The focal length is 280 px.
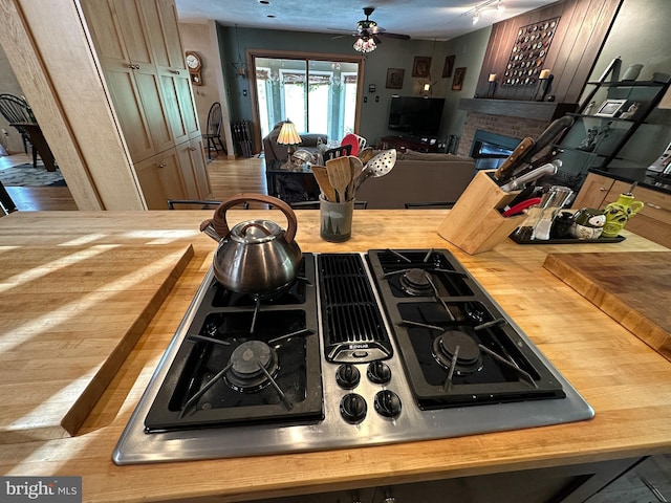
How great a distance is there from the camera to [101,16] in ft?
5.47

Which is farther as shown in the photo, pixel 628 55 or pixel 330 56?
pixel 330 56

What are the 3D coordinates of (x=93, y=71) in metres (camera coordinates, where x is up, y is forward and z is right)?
(1.06, 1.63, -1.43)

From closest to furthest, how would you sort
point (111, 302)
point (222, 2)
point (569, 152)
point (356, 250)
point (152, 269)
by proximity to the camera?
1. point (111, 302)
2. point (152, 269)
3. point (356, 250)
4. point (569, 152)
5. point (222, 2)

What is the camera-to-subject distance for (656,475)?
0.58 meters

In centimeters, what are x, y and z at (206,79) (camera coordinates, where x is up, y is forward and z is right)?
(351, 560, -263)

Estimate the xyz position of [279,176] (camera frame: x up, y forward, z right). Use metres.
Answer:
(0.87, 3.21, -0.65)

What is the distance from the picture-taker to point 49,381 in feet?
1.45

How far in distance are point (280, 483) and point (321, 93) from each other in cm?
766

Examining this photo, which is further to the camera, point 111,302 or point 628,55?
point 628,55

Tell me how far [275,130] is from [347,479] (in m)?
4.52

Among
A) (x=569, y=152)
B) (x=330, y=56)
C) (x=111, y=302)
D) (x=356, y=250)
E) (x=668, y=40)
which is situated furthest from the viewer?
(x=330, y=56)

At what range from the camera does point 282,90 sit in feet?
21.7

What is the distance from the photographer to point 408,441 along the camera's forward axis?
0.44 m

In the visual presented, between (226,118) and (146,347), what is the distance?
6.06 meters

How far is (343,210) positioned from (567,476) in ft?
2.62

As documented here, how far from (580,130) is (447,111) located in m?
3.22

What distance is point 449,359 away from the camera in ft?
1.76

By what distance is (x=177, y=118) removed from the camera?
2711 mm

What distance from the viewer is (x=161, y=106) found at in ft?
7.86

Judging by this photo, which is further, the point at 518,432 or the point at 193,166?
the point at 193,166

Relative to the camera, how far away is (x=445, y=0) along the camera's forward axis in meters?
3.13

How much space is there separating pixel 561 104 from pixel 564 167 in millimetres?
669
